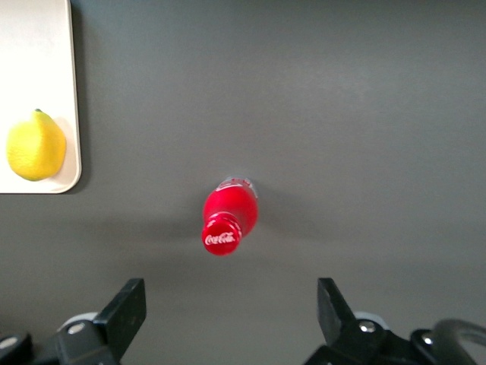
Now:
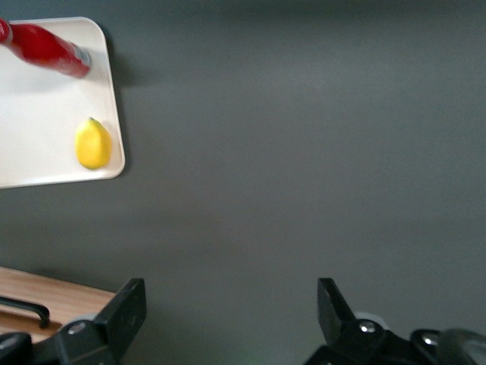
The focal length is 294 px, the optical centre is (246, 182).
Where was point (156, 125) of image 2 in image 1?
[128, 127]
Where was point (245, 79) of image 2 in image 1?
[256, 71]
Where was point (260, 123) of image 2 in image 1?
[272, 134]
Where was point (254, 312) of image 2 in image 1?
out of view
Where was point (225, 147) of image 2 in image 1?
[221, 165]
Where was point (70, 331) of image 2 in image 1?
on the gripper
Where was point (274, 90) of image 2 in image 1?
[296, 89]
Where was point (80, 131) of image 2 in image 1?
[15, 127]
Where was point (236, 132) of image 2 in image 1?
[238, 145]
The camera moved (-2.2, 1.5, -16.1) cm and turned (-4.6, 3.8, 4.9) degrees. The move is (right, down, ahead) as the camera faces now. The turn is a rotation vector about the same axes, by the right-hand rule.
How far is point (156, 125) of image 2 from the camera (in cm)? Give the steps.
Same point in image 1: (128, 127)
Lens distortion: small
With the camera's turn undone = (128, 127) rotated by (4.6, -3.8, -4.9) degrees = (97, 112)
Disparity in x = 97 - 156 = -59 px
Pixels from centre = 97 - 246 = -149 px
Depth = (focal length × move right - pixels from centre × move ahead) / disparity = (294 × (-2.2) - (-149) × (-16.1)) / (-59) = (-646.8 - 2398.9) / (-59) = -3045.7 / (-59) = 51.6 cm
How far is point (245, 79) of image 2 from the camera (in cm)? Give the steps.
Same point in image 1: (256, 71)
Lens distortion: small
With the camera's turn undone = (256, 71) rotated by (4.6, -3.8, -4.9) degrees = (226, 43)
Disparity in y = 43 - 79 = -36 px
Pixels from centre = 43 - 182 = -139 px
Depth = (focal length × move down - pixels from centre × move ahead) / disparity = (294 × 1.5 - (-139) × (-16.1)) / (-36) = (441 - 2237.9) / (-36) = -1796.9 / (-36) = 49.9 cm
